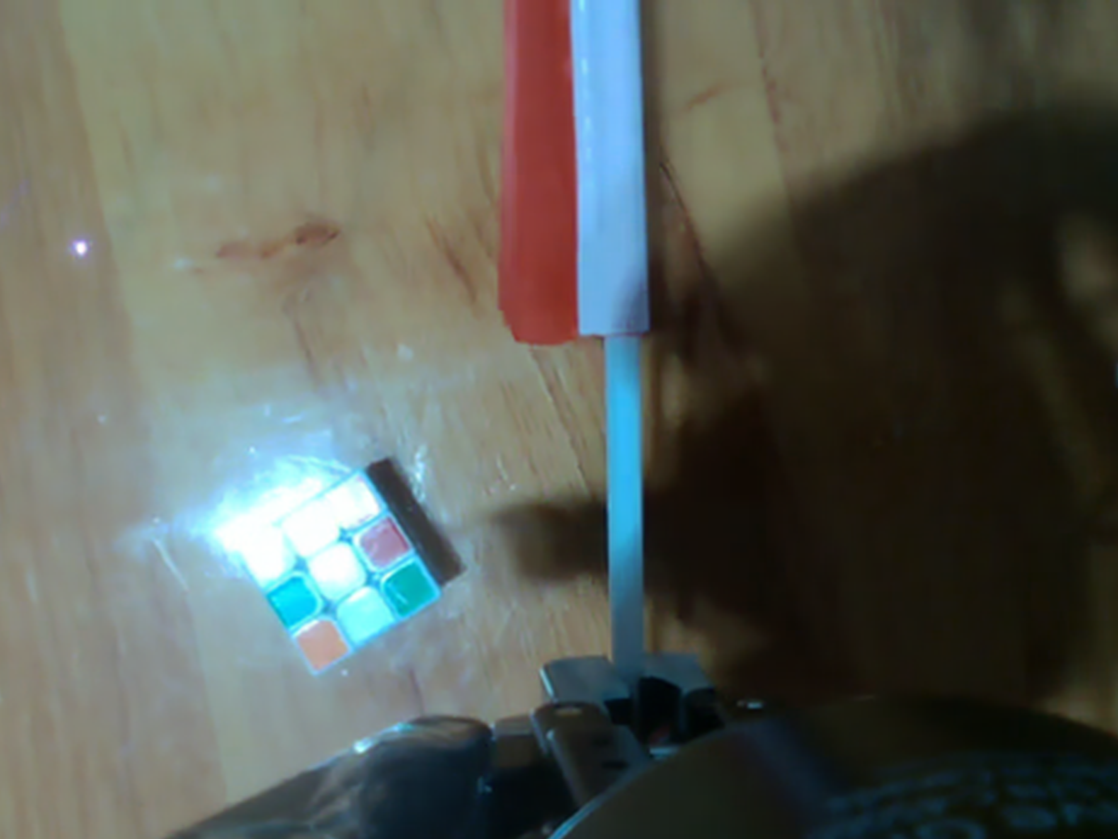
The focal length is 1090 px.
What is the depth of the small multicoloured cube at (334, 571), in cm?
38.7
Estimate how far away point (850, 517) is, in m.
0.445
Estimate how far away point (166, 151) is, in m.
0.450
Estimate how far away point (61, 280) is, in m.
0.450
